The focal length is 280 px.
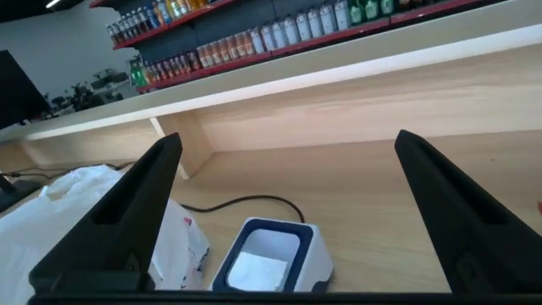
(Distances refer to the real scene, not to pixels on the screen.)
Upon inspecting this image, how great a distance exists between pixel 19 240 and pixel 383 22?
5.728ft

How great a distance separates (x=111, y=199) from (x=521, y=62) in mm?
484

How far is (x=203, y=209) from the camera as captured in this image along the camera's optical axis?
476mm

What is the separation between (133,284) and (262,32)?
200.8 centimetres

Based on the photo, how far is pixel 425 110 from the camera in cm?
43.0

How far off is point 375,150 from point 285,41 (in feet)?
5.075

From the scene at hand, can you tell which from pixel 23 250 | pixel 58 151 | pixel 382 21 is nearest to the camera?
pixel 23 250

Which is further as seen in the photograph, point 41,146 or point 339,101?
point 41,146

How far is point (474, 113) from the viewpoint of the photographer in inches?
15.90

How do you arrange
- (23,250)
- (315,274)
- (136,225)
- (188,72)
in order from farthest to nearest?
1. (188,72)
2. (23,250)
3. (315,274)
4. (136,225)

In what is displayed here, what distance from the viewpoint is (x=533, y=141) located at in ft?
1.262

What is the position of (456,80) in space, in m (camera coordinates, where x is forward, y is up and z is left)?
(0.395, 0.104, -0.269)

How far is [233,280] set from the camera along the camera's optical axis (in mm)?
246

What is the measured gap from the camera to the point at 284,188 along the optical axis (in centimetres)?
46.5

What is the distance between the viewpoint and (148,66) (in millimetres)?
2279

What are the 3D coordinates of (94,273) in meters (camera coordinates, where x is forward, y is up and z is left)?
(0.060, -0.026, 0.038)

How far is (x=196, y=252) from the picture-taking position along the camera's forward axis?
34.8 cm

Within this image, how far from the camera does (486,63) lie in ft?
1.221

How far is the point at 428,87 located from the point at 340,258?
289 millimetres

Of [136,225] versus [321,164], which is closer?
[136,225]

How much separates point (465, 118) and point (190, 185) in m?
0.502

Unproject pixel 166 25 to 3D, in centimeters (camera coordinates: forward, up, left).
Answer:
(205.0, 94.0, 76.5)
